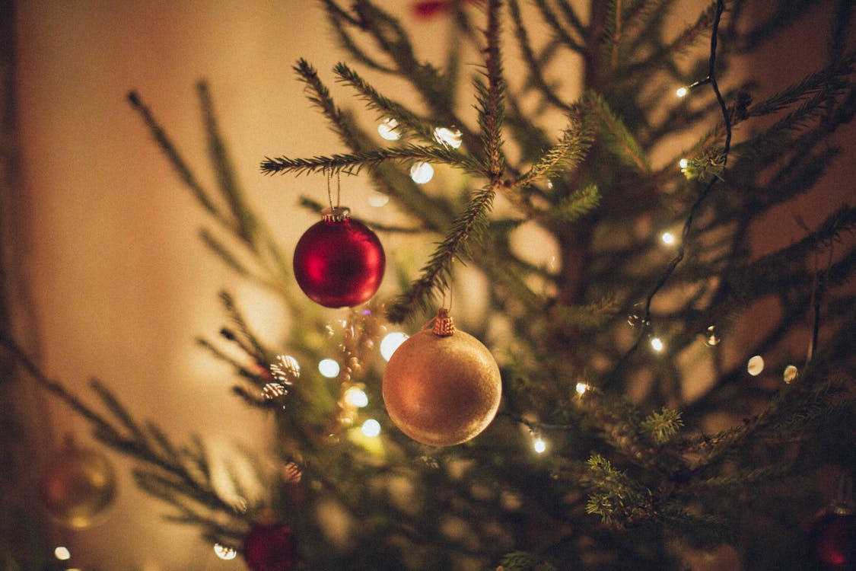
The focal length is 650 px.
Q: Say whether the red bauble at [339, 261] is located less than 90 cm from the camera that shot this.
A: Yes
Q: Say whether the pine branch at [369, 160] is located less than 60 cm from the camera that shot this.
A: Yes
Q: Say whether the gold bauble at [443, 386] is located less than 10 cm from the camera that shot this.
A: No
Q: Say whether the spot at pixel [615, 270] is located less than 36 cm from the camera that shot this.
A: No
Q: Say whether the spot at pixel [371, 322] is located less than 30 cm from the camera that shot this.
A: No
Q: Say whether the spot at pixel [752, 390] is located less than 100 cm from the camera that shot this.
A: Yes
